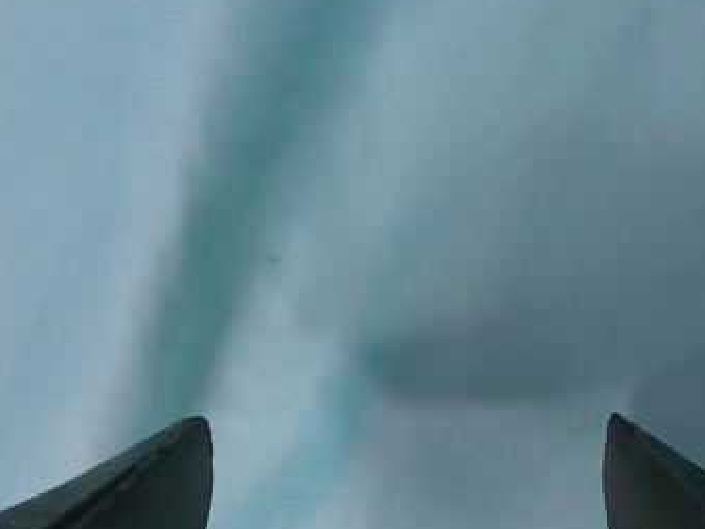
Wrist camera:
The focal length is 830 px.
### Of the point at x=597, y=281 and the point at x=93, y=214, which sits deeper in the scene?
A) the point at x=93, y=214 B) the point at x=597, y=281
A

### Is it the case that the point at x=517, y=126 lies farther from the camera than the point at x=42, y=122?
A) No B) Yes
A

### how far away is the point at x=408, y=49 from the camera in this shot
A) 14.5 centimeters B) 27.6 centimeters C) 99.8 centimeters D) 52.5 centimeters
A

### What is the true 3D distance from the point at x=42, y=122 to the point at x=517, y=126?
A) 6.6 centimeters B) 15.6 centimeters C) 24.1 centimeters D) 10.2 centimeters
D

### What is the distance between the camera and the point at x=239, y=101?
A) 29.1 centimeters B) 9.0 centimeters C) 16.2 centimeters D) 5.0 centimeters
C

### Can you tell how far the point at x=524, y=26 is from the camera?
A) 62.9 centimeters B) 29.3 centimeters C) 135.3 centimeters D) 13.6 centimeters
D

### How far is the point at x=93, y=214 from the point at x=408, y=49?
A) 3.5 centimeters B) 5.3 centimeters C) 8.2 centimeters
C

